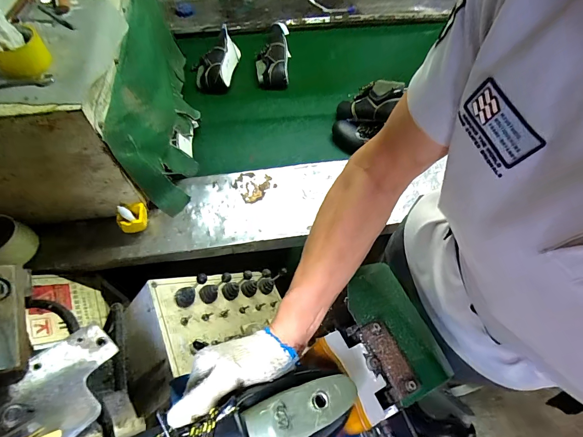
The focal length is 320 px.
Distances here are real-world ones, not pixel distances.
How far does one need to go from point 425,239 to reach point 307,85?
92.9cm

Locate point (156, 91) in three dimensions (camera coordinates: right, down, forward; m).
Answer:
(-0.378, -0.355, 0.908)

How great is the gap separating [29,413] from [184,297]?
16.68 inches

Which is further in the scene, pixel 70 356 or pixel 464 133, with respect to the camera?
pixel 70 356

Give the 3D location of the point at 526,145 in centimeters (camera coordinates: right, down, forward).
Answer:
(16.2, -5.0, 22.4)

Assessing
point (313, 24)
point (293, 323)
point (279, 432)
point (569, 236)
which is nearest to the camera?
point (569, 236)

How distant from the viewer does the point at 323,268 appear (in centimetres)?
38.1

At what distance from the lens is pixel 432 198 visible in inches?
23.49

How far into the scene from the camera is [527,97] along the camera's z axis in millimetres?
217

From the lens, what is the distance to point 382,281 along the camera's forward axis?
18.88 inches

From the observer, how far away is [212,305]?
0.710 meters

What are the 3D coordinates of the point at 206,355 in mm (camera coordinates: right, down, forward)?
(-90, 146, 346)

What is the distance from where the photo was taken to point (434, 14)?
1407 millimetres

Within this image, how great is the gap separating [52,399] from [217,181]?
0.674 m

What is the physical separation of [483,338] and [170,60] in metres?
1.193

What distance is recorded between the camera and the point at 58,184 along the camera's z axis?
2.319ft

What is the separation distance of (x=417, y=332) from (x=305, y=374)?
17.4cm

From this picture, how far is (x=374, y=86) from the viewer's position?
0.989 meters

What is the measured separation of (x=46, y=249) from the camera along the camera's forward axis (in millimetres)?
804

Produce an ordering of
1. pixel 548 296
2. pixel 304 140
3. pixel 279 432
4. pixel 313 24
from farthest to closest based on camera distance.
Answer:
pixel 313 24, pixel 304 140, pixel 279 432, pixel 548 296

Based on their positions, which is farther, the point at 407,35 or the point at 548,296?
the point at 407,35

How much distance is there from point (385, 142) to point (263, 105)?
87.5cm

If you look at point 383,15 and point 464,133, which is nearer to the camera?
point 464,133
